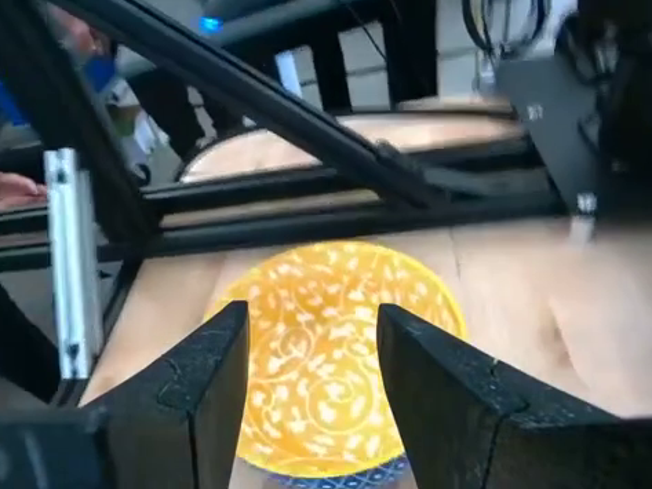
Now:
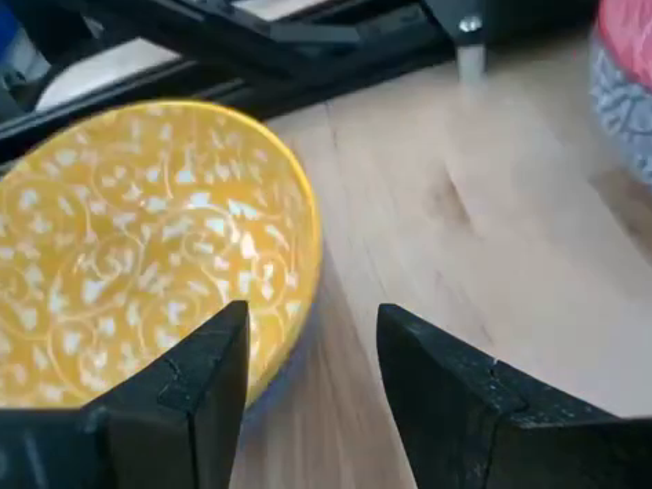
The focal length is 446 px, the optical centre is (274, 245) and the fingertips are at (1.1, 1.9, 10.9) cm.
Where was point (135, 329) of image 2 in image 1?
[304, 399]
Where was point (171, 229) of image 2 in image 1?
[337, 331]
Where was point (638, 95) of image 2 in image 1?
out of view
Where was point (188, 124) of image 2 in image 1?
[370, 260]
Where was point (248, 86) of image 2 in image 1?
[388, 206]
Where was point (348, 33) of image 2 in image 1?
[481, 184]
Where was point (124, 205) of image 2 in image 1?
[308, 308]
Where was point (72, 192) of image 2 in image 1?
[278, 292]
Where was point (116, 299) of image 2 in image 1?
[290, 374]
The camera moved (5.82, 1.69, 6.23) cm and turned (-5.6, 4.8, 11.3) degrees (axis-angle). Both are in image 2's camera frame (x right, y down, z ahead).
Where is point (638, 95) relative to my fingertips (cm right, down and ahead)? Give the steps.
Match in image 1: out of view, so can't triangulate
Estimated depth ≈ 11.4 cm
Right of the camera = (x - centre x) · depth / focal length = (638 - 274) · 11.4 / 446 = 9.3 cm
Down from the camera = (y - centre y) · depth / focal length = (95 - 245) · 11.4 / 446 = -3.8 cm
Offset = (right, down, depth) - fingertips = (9.3, -3.8, 11.4) - (1.1, 1.9, 10.9) = (8.2, -5.7, 0.5) cm
Would the fingertips close on that exact spot? no
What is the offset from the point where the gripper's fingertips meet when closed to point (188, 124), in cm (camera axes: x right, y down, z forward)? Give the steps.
Match in image 1: (370, 260)
Lens distortion: small
Without the rotation = (370, 260) rotated by (5.6, -4.8, -11.3) degrees = (329, 201)
Shift in x = 329 - 188 = 141 px
Pixels from centre = 329 - 274 = 55 px
Depth = (focal length · move right - pixels from centre · move ahead) / shift = (446 · 5.82 - 55 · 6.23) / 141 = (2595.72 - 342.65) / 141 = 2253.07 / 141 = 16.0 cm
Right of the camera = (x - centre x) · depth / focal length = (188 - 274) · 16.0 / 446 = -3.1 cm
Down from the camera = (y - centre y) · depth / focal length = (124 - 245) · 16.0 / 446 = -4.3 cm
Offset = (right, down, depth) - fingertips = (-3.1, -4.3, 16.0) - (1.1, 1.9, 10.9) = (-4.2, -6.2, 5.1) cm
Would the fingertips close on that exact spot? no
